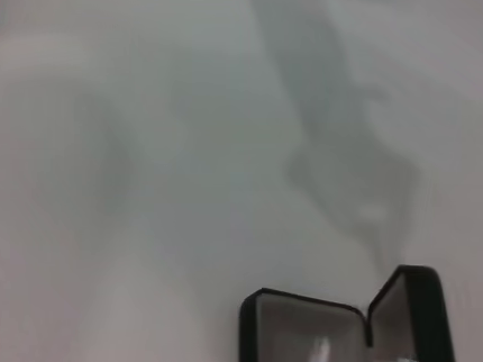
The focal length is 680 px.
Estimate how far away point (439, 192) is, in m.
0.445
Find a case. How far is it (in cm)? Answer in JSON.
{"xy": [403, 325], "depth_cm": 29.3}
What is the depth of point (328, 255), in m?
0.374
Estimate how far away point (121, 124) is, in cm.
35.1
